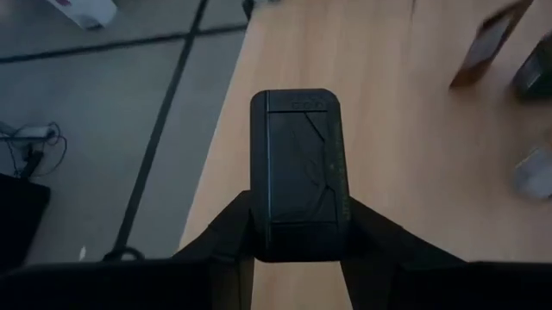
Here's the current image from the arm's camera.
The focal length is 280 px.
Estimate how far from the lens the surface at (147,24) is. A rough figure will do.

209 cm.

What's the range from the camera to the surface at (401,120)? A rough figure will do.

39 cm.

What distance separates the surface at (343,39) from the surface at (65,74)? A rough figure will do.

260 cm.

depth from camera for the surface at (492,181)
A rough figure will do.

34 cm.

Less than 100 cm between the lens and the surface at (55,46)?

Nope.

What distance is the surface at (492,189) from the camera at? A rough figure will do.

33 cm.

